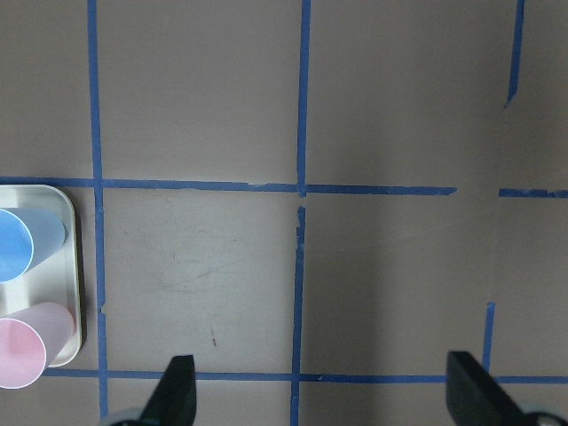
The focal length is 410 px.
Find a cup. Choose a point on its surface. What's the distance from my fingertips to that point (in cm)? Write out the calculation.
Where the fingertips would meet: pixel (318, 362), depth ~ 16.0 cm
Cup: pixel (36, 332), depth ~ 41.8 cm
Ahead = object depth - fingertip depth = 41.8 - 16.0 = 25.8 cm
Right of the fingertips ~ -26.7 cm
Down from the fingertips ~ 6.3 cm
Straight-line distance = sqrt(ahead**2 + right**2 + down**2) = sqrt(25.8**2 + (-26.7)**2 + 6.3**2) = 37.7 cm
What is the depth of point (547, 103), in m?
0.481
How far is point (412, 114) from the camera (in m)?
0.480
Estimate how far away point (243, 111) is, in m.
0.477
